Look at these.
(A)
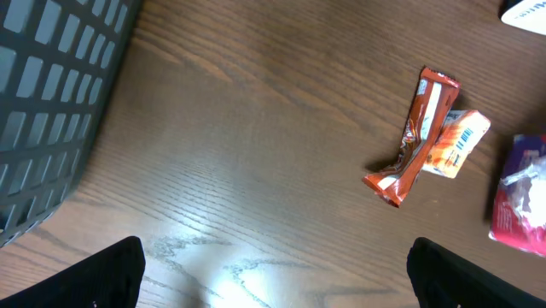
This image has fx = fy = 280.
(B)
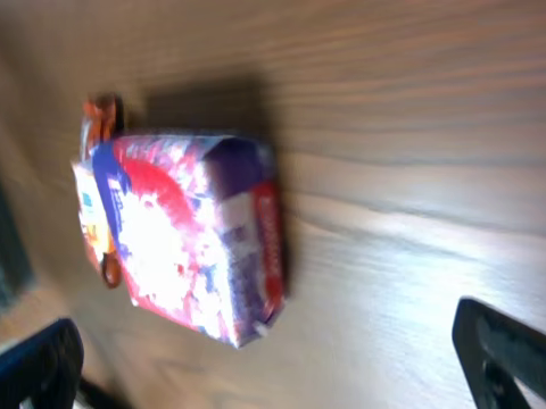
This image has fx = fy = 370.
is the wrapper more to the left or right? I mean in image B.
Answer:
Left
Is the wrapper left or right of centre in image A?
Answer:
Right
